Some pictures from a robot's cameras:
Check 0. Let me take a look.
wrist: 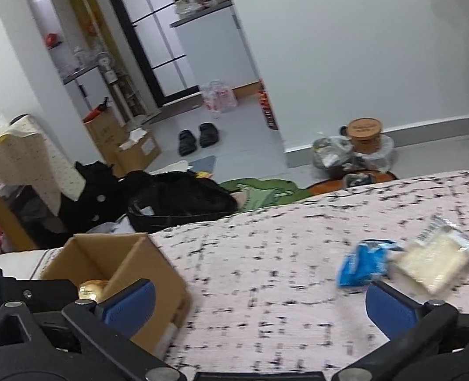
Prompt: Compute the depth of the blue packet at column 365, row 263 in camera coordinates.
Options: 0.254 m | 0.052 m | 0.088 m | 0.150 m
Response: 0.254 m

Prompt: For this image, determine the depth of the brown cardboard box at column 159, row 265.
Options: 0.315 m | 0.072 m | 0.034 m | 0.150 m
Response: 0.315 m

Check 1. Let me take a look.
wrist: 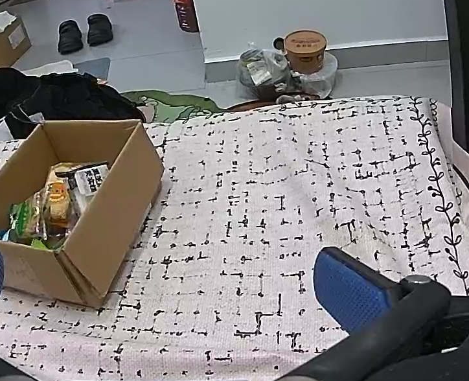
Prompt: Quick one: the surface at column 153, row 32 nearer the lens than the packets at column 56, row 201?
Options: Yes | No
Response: No

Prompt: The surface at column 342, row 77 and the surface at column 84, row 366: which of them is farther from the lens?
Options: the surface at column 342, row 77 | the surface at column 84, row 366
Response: the surface at column 342, row 77

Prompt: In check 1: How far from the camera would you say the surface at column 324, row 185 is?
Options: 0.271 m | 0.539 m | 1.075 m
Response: 0.539 m

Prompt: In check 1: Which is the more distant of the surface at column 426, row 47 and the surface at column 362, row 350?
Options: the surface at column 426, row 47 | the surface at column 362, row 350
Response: the surface at column 426, row 47

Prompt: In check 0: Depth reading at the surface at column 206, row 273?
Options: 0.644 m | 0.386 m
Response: 0.386 m

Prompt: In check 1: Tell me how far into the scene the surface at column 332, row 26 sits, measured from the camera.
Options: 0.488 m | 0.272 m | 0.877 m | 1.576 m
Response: 1.576 m

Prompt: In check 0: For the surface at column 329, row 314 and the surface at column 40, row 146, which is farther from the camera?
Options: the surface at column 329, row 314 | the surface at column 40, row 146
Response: the surface at column 40, row 146

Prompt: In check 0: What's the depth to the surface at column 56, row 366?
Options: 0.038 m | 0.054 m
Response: 0.054 m

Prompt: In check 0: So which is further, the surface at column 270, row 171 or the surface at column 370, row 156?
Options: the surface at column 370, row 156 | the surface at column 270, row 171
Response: the surface at column 270, row 171

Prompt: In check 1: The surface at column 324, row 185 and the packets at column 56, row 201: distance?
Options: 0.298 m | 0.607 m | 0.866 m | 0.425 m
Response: 0.298 m

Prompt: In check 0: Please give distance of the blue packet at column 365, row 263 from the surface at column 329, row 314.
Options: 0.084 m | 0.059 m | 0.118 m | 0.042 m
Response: 0.059 m

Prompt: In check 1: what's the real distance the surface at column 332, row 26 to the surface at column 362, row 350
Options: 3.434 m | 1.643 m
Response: 1.643 m

